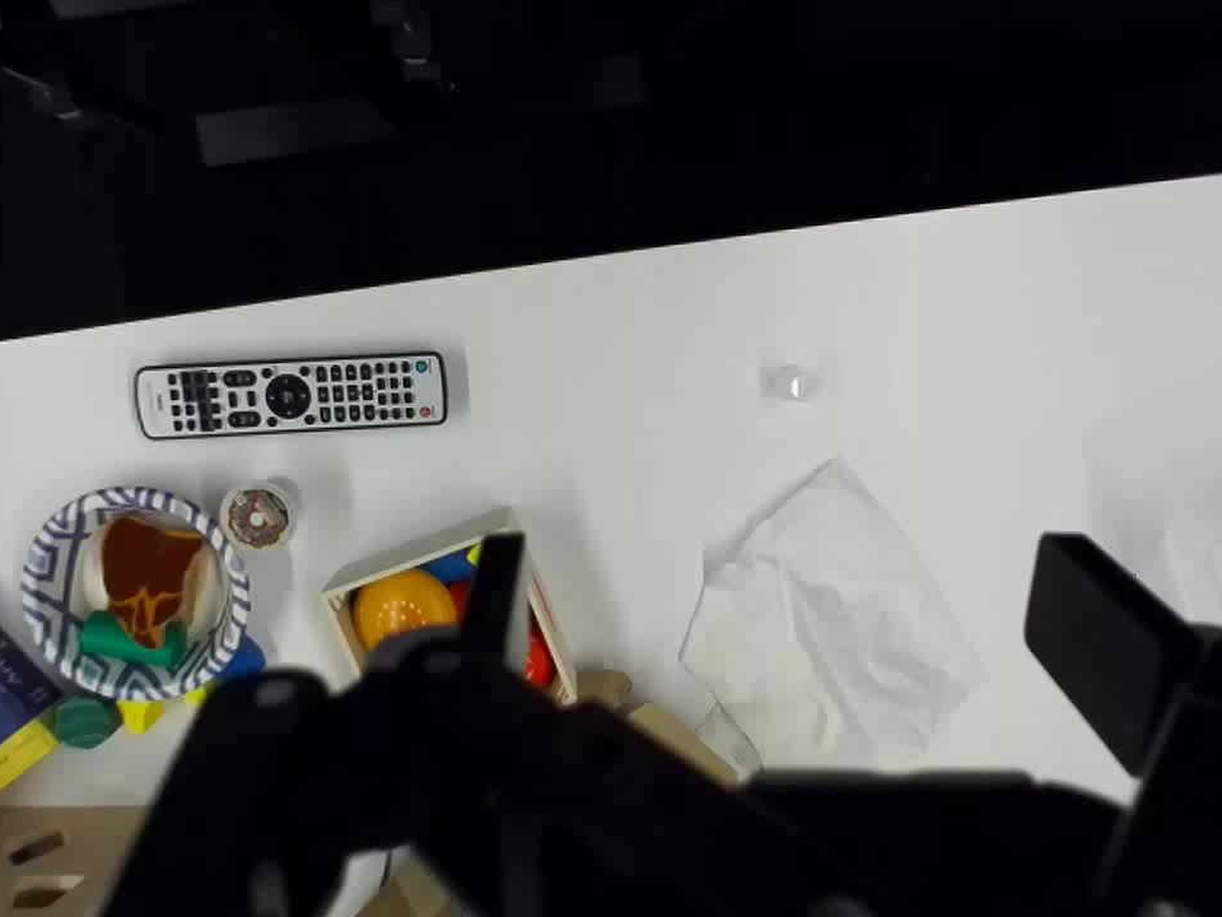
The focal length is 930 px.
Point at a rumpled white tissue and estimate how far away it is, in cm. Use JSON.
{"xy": [836, 625], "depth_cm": 70.8}
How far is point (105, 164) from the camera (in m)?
1.291
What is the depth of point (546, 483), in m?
0.678
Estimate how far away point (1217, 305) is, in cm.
68.3
